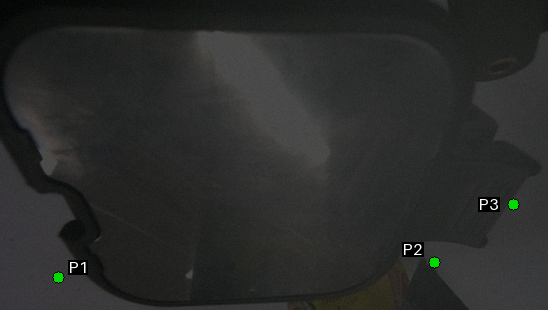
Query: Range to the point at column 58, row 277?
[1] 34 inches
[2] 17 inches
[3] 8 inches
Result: 3
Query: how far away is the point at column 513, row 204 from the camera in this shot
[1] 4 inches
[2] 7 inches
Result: 2
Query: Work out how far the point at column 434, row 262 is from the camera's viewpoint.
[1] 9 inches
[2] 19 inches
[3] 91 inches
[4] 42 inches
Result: 1
